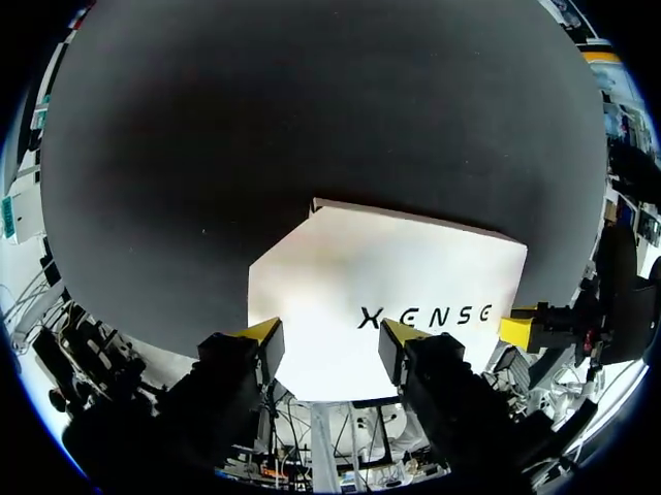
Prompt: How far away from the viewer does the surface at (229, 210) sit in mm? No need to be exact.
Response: 154 mm.

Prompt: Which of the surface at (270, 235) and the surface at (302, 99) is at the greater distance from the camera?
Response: The surface at (270, 235).

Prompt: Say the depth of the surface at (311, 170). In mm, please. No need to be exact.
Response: 148 mm.

